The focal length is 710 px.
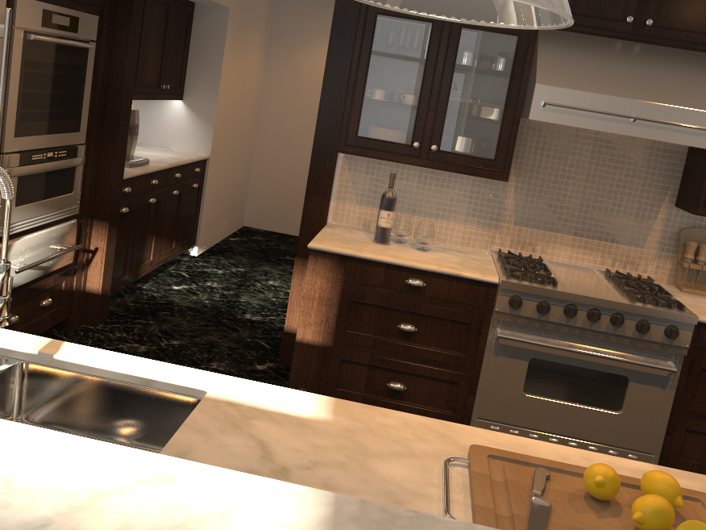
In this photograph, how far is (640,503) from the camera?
1434 millimetres

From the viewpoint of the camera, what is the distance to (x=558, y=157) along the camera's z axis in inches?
152

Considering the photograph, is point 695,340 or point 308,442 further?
point 695,340

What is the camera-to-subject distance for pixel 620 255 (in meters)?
3.94

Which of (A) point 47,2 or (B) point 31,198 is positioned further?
(B) point 31,198

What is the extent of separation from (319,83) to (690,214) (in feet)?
14.7

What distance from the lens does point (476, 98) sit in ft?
11.7

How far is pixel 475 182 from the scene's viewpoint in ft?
12.9

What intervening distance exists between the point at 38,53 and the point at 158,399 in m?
2.23

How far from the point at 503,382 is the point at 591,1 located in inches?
75.5

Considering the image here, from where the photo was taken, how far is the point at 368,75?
359 cm

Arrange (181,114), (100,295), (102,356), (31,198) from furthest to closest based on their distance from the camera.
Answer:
(181,114) > (100,295) > (31,198) > (102,356)

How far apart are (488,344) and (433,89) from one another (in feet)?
4.28

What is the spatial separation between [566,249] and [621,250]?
293mm

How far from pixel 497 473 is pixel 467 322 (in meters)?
1.94

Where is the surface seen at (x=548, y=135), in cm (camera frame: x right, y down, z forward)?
(107, -71, 384)

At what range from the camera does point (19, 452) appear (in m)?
1.06

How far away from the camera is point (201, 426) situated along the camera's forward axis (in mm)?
1599

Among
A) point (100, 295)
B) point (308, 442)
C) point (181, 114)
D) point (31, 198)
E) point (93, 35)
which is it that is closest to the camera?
point (308, 442)

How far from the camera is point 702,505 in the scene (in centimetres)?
160

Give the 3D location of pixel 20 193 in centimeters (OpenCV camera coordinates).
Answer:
(-159, -34, 339)

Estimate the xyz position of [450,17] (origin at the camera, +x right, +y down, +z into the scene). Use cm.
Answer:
(15, -38, 105)

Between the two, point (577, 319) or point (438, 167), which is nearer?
point (577, 319)
